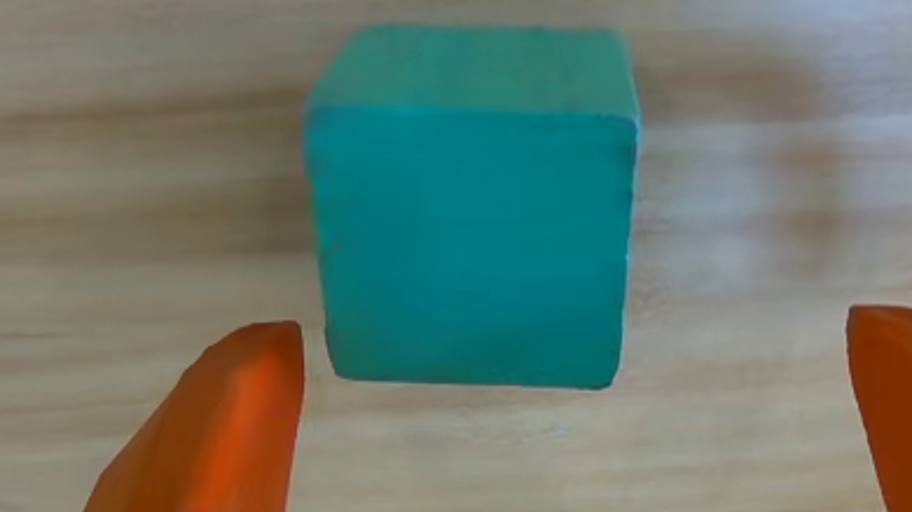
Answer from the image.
what is distance of the green cube to the camera
Measure in m. Return JSON. Answer: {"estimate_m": 0.115}
How wide is the green cube, so I know how far to open the claw in m? Return JSON. Answer: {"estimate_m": 0.040}
